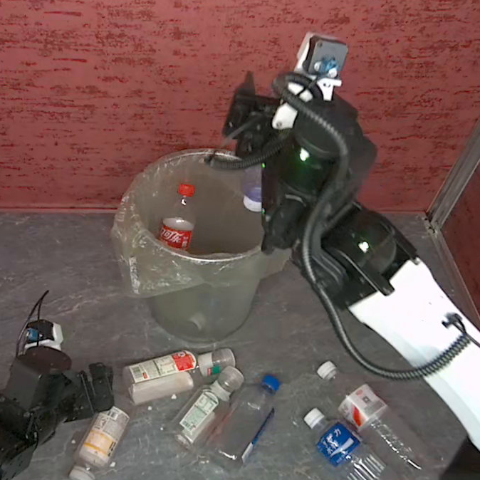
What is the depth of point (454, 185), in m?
1.177
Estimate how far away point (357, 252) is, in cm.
44.5
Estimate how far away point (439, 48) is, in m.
0.944
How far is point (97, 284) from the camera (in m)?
1.105
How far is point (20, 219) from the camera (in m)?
1.228
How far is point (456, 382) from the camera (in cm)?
44.5
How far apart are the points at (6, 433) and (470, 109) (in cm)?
105.6
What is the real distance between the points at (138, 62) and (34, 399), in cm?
65.0
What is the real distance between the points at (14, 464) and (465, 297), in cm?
103.0
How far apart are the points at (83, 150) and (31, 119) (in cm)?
12.8
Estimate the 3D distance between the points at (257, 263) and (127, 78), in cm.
43.4
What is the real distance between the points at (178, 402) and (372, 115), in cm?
69.3
